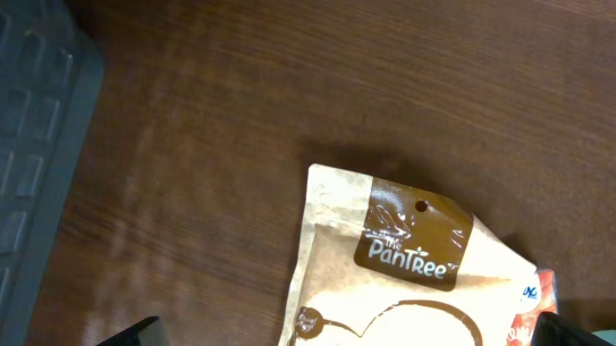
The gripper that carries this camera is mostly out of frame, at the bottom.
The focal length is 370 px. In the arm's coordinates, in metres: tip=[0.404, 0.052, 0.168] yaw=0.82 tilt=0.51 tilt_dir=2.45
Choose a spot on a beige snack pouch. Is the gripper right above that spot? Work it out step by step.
Beige snack pouch: at (408, 281)
Going straight down, the gripper lands at: (359, 266)
Offset right in the picture ≈ 0.033 m
Offset up in the picture ≈ -0.009 m
Picture right, in the arm's axes = (cos(yaw), sin(yaw)) = (cos(0.82), sin(0.82)) = (0.682, 0.731)
Picture up, in the arm's axes = (-sin(yaw), cos(yaw)) = (-0.731, 0.682)
Move = offset right · picture right + offset up · picture up = 0.033 · (0.682, 0.731) + (-0.009) · (-0.731, 0.682) = (0.029, 0.018) m
New position = tip + move = (0.404, 0.052) + (0.029, 0.018) = (0.433, 0.070) m
Length of the move = √(0.029² + 0.018²) = 0.034 m
Lined up (within 0.02 m)? 0.034 ≥ 0.02, so no
